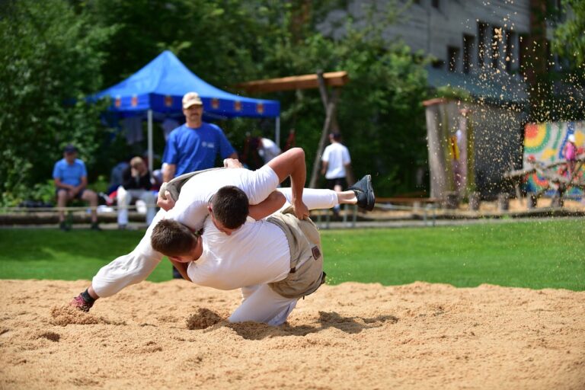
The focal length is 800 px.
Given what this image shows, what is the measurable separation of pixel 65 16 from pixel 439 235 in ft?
28.8

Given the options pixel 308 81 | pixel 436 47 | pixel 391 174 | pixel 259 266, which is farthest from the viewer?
pixel 436 47

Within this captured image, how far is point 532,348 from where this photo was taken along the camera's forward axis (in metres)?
4.94

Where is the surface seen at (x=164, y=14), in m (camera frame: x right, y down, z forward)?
(-3.15, -4.44, 19.73)

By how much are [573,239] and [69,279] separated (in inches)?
281

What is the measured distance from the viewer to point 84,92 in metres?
16.3

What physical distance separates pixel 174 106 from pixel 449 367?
11136mm

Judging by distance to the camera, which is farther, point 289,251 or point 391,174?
point 391,174

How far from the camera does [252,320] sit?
5992 mm

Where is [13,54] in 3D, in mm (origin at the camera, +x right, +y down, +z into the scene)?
(-5075, -2555, 14609)

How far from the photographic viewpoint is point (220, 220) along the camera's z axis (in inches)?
207

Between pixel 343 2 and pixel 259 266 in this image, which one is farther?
pixel 343 2

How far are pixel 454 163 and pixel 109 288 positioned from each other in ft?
40.2

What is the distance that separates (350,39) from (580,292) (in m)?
16.6

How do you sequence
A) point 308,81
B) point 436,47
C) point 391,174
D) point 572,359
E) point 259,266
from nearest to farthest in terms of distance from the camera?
point 572,359, point 259,266, point 308,81, point 391,174, point 436,47

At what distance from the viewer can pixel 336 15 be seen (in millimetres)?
26984

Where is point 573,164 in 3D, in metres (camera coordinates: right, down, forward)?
(5.23, -0.57, 14.95)

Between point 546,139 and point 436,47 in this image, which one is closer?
point 546,139

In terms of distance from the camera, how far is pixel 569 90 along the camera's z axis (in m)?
14.2

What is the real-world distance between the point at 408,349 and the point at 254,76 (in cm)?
1644

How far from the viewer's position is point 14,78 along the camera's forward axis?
1484cm

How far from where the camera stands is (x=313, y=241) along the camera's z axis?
6109mm

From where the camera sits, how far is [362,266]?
33.4ft
